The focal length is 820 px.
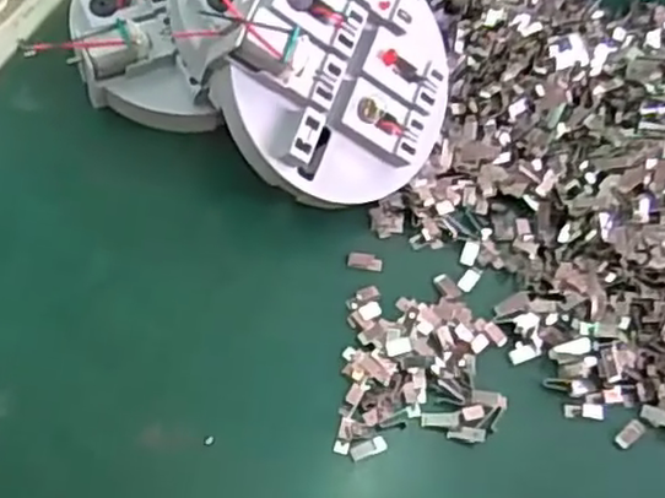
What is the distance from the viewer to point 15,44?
0.38m

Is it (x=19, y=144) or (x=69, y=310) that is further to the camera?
(x=19, y=144)

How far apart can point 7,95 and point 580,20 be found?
0.899ft

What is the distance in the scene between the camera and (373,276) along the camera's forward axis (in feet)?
1.16

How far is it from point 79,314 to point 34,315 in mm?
18

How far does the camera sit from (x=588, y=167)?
379 millimetres

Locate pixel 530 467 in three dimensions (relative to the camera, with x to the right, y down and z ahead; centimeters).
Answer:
(7.8, 8.7, 32.9)

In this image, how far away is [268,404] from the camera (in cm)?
32.0

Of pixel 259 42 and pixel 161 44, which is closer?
pixel 259 42

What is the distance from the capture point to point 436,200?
14.67 inches

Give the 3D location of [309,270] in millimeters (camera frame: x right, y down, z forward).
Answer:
(-10, 9, 349)

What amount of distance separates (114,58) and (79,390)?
0.476ft

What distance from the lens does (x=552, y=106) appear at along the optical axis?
39.4 cm

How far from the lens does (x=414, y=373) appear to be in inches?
13.13

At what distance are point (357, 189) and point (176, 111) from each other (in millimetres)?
89

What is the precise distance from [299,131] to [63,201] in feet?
0.35

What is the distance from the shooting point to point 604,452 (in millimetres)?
338

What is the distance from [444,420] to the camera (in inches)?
12.94

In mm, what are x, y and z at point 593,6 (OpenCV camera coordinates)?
(125, -117, 433)

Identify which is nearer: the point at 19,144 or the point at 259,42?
the point at 259,42

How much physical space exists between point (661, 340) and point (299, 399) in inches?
5.88
